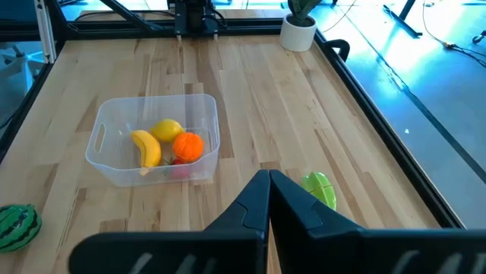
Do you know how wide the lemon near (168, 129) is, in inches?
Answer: 1.7 inches
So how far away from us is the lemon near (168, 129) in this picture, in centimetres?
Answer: 44.8 centimetres
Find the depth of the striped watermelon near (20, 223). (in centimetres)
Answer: 31.1 centimetres
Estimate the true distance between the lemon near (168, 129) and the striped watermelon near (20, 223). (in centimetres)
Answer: 23.6 centimetres
